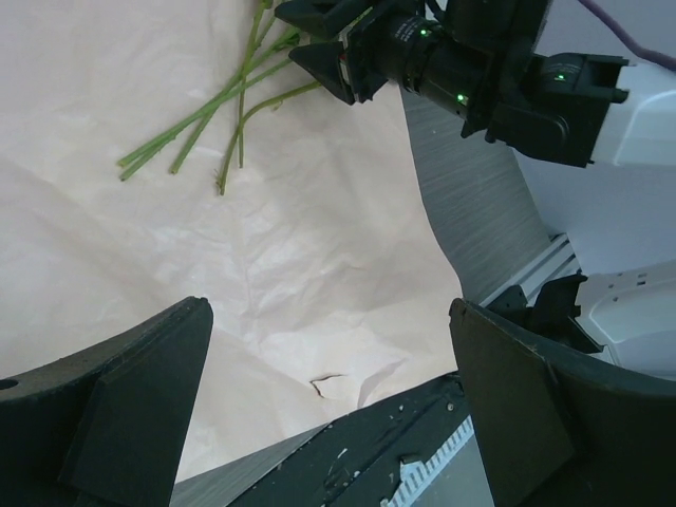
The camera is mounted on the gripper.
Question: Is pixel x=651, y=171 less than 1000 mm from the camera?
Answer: Yes

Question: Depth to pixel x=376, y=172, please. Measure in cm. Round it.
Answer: The depth is 51 cm.

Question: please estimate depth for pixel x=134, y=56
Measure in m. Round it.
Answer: It's roughly 0.37 m from the lens.

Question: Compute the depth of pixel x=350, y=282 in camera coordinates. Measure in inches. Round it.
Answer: Its depth is about 18 in.

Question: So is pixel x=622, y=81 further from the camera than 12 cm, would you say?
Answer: Yes

